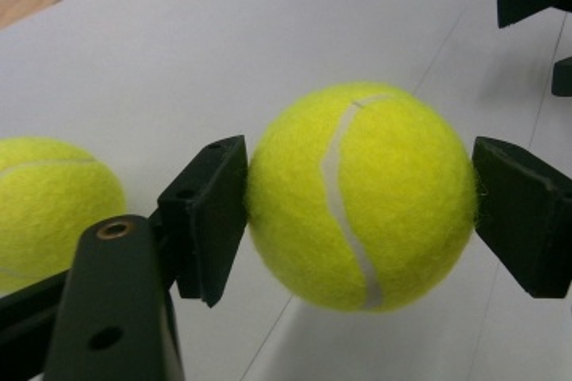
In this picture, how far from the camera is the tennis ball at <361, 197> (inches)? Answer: 3.4
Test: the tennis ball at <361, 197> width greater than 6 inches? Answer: no
